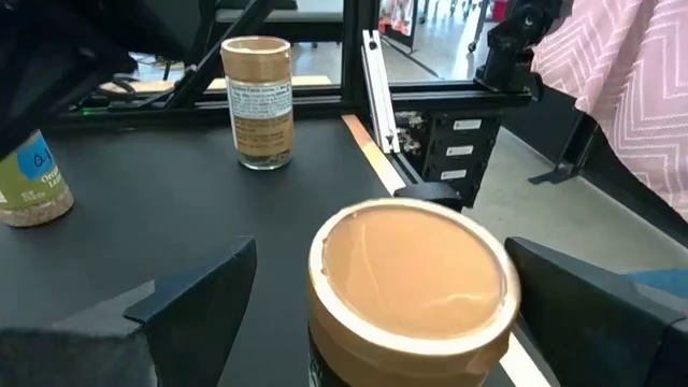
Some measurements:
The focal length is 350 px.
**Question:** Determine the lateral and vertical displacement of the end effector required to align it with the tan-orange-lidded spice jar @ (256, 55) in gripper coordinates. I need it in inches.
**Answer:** The gripper should go 3.3 in left and 2.7 in up.

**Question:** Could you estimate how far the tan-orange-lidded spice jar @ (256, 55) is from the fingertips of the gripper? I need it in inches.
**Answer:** I'd put it at 9.2 in.

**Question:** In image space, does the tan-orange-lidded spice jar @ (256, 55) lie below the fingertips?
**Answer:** No.

